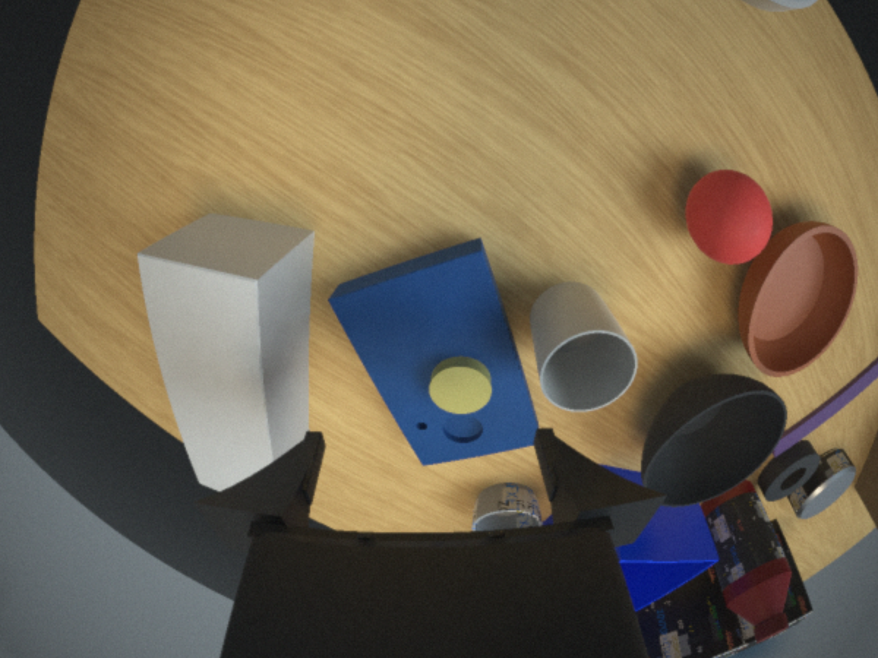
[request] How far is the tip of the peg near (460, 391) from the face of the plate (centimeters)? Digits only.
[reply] 0.8
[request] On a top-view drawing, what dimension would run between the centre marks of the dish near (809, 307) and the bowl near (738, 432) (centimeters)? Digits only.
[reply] 9.9
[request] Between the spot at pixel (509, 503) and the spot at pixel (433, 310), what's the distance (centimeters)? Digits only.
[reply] 15.6
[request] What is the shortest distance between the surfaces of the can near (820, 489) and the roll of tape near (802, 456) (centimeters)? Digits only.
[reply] 1.1
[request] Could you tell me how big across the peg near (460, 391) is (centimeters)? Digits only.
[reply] 3.1
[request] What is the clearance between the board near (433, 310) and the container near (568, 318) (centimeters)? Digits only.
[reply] 0.9
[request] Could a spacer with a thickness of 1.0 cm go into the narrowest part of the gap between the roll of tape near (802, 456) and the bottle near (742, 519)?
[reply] No
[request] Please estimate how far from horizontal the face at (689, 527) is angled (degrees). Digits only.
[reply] 90
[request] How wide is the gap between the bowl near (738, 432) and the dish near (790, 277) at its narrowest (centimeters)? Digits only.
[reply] 0.5
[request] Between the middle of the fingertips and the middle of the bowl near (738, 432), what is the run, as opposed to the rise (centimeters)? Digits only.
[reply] 17.4
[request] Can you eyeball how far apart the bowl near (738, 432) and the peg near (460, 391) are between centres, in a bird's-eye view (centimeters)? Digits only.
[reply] 16.1
